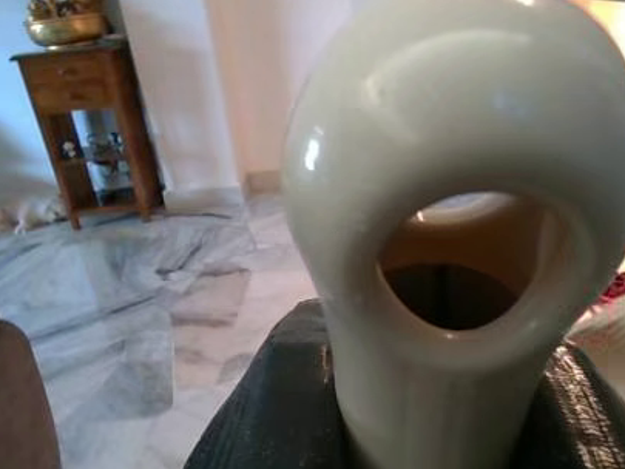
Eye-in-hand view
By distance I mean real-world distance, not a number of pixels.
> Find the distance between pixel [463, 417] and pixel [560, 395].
1.6 centimeters
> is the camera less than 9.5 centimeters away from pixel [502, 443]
Yes
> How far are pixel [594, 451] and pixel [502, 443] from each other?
0.9 centimeters
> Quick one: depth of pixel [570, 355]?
7.5 centimeters
